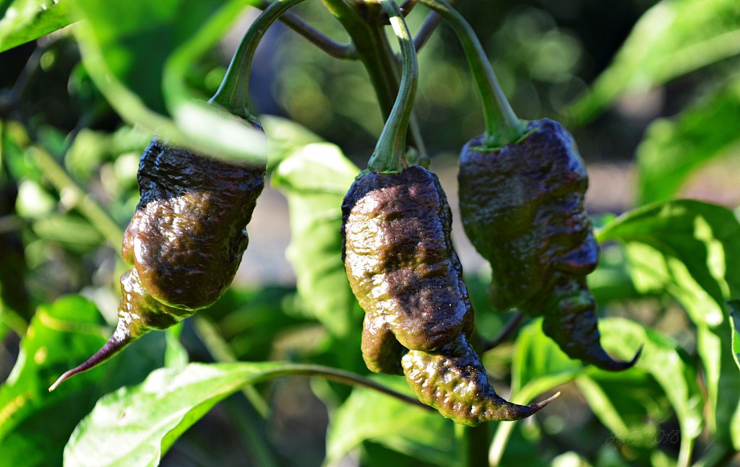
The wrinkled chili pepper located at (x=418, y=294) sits 20.4 centimeters from the camera.
